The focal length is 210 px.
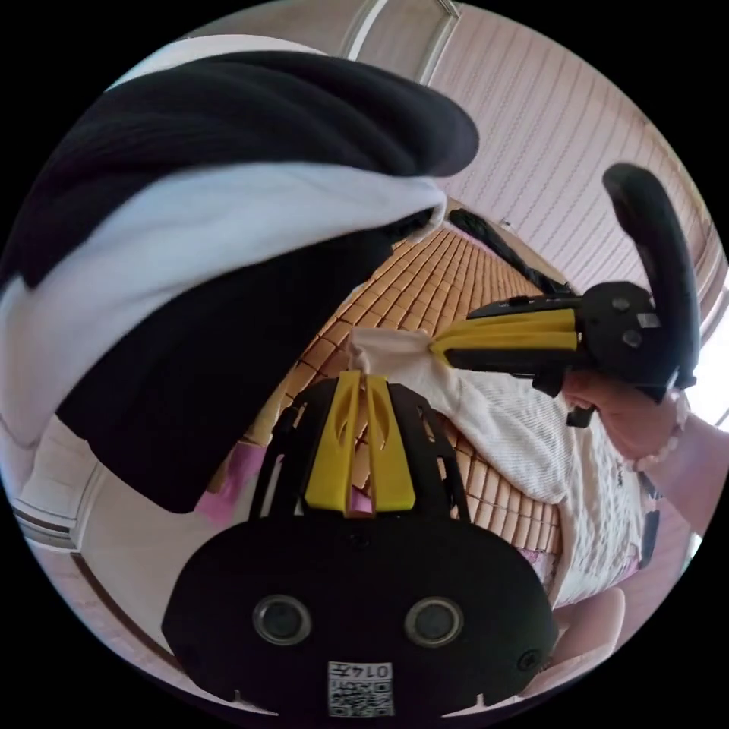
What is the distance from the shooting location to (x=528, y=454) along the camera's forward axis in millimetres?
318

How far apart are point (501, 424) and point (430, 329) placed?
0.705 feet

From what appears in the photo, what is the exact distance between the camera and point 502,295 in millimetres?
609

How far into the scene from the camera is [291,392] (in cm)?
25.3

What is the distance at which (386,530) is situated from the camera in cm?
4.8

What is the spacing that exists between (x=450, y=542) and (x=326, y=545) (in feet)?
0.11

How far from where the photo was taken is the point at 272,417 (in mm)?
204

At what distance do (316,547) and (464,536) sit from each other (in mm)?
40

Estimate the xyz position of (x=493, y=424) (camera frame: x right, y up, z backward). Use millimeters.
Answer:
(210, -90, -317)

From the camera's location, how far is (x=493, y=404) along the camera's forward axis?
1.099 ft

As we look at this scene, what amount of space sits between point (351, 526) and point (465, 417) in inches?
11.84

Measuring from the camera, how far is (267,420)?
19.9cm

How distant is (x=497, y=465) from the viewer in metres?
0.29

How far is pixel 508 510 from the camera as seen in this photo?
265mm

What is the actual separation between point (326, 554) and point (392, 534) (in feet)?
0.06

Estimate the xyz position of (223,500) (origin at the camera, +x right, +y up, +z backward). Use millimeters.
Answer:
(-160, -144, -178)

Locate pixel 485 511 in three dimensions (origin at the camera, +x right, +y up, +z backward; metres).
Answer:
(0.180, -0.216, -0.256)

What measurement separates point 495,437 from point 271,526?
0.36m
